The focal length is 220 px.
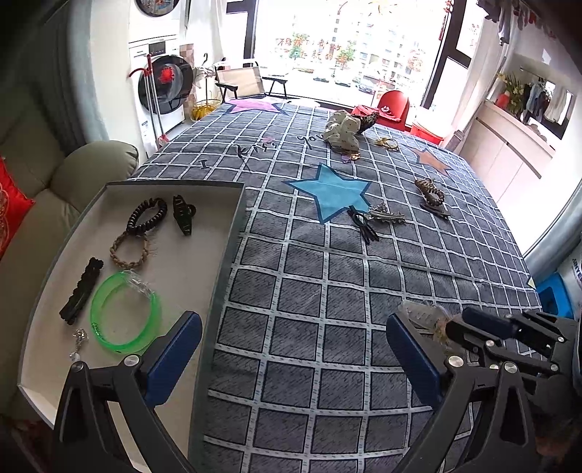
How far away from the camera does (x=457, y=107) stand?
1.333m

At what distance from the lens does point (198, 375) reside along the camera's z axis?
11.4 cm

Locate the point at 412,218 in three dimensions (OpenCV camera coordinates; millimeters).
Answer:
(168, -42, 285)

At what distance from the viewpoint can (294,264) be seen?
0.714ft

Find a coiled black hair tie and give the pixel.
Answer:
[147,215]

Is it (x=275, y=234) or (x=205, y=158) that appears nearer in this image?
(x=275, y=234)

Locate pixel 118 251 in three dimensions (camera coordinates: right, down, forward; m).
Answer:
(-0.191, 0.003, 0.191)

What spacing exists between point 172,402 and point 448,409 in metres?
0.173

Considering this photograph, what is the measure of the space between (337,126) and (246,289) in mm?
343

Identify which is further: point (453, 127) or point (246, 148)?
point (453, 127)

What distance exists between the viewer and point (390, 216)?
27.1cm

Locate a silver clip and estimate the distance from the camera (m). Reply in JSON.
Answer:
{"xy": [387, 215], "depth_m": 0.270}

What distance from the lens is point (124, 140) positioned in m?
0.789

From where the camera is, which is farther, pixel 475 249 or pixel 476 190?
pixel 476 190

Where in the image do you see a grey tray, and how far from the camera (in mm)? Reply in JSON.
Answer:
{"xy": [232, 233], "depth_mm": 197}

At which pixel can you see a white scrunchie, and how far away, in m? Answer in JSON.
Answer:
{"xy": [342, 131], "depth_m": 0.363}

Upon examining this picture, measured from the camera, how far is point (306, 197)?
283mm

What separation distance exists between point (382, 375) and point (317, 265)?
0.397 ft

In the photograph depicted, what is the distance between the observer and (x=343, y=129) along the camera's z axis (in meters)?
0.363

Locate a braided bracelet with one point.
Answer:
(129, 249)

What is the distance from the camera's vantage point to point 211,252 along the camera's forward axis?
20.9 centimetres

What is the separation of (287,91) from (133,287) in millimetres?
2261

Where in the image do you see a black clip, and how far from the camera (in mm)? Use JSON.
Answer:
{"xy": [363, 226], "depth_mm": 256}
